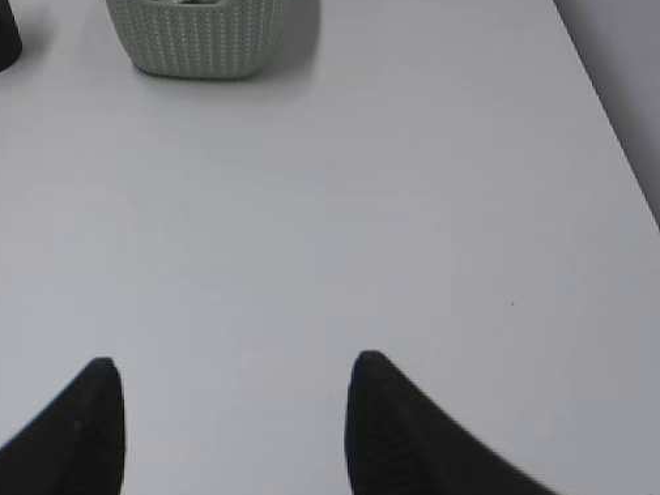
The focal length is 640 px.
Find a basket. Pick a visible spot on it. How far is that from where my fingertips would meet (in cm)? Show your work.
Where the fingertips would meet: at (238, 405), depth ~ 12.1 cm
Basket: at (225, 39), depth ~ 49.2 cm
Forward = object depth - fingertip depth = 49.2 - 12.1 = 37.1 cm
Right of the fingertips ~ -1.4 cm
Down from the fingertips ~ -20.3 cm
Distance = sqrt(forward**2 + right**2 + down**2) = sqrt(37.1**2 + (-1.4)**2 + (-20.3)**2) = 42.3 cm
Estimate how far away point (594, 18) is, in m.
0.55
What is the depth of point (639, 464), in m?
0.33
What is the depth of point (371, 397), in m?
0.10
